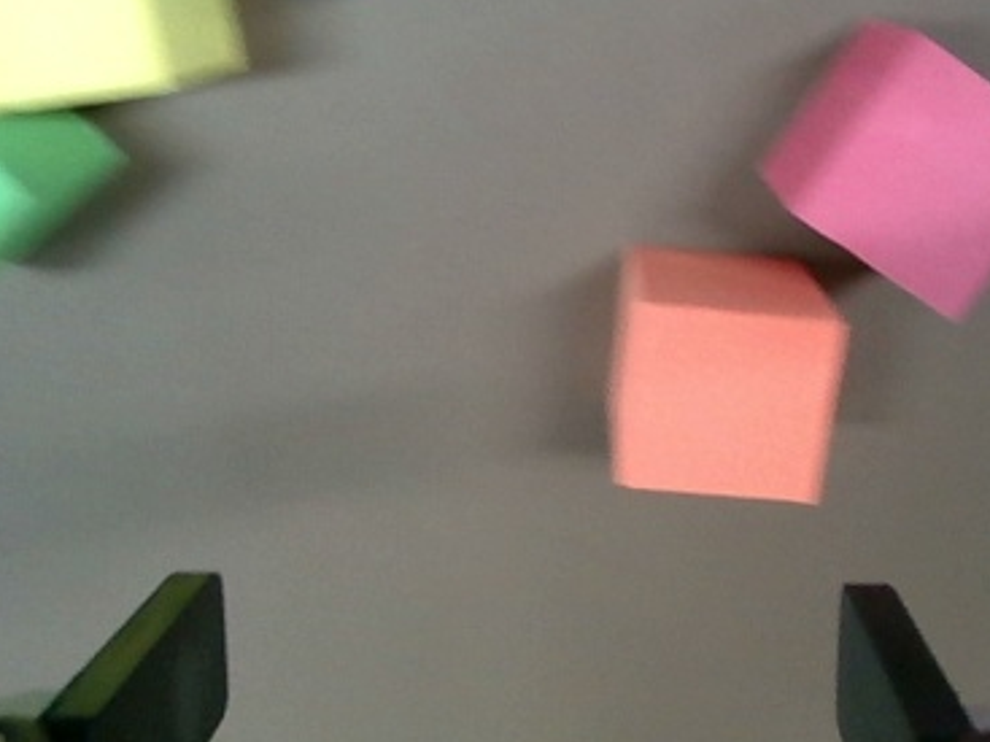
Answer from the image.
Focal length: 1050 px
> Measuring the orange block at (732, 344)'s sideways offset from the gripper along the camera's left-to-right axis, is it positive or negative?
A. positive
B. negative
A
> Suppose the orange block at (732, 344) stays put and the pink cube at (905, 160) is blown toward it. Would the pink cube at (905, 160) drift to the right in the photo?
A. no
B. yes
A
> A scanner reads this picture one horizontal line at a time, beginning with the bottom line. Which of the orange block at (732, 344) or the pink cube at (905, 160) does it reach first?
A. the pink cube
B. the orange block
B
